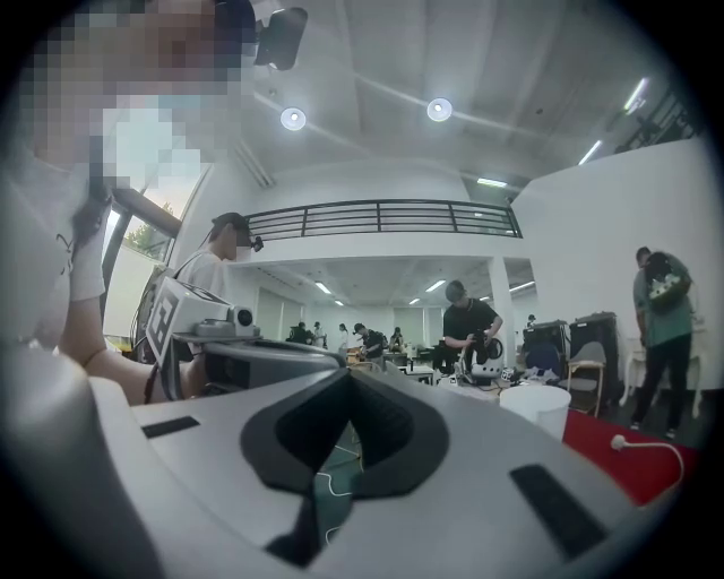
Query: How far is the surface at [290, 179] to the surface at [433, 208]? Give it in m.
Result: 3.45 m
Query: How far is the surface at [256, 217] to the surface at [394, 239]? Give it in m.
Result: 3.14 m
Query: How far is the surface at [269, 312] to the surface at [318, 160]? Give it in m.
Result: 4.26 m
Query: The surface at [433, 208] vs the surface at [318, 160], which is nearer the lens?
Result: the surface at [433, 208]
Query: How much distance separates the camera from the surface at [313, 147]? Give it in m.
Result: 3.30 m
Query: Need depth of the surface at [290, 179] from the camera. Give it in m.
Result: 3.70 m
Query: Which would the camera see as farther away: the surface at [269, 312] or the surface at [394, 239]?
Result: the surface at [269, 312]
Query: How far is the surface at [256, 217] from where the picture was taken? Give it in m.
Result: 3.49 m
